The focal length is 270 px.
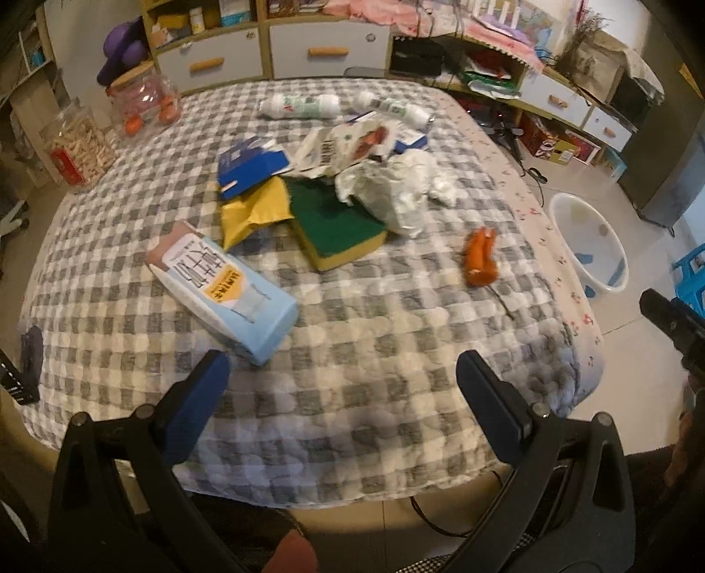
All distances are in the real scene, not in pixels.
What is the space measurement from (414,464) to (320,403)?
3.12 inches

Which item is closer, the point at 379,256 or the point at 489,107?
the point at 379,256

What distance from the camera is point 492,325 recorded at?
199 mm

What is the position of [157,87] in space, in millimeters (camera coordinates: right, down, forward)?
(-295, -305, 278)

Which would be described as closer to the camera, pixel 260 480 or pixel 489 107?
pixel 260 480

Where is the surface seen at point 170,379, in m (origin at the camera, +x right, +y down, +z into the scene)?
(-0.128, 0.077, 0.164)

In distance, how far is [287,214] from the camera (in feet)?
0.608

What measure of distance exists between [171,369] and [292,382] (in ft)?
0.312

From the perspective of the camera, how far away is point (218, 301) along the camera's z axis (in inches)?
6.39

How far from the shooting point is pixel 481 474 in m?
0.142

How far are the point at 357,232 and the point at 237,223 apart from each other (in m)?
0.091

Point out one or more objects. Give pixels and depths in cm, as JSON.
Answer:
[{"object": "green-and-yellow sponge", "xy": [339, 225], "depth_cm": 20.8}, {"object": "checked tablecloth", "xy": [353, 334], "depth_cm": 19.5}, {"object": "light blue carton", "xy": [229, 291], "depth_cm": 16.8}, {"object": "blue box", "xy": [251, 165], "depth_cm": 21.5}, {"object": "orange wrapper", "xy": [480, 255], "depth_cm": 21.4}]

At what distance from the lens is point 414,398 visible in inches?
6.70

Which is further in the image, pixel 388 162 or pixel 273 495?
pixel 388 162

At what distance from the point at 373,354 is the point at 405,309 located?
0.044m

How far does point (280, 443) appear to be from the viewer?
151 millimetres

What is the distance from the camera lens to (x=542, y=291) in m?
0.215

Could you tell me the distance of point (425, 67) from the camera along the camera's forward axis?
680 mm
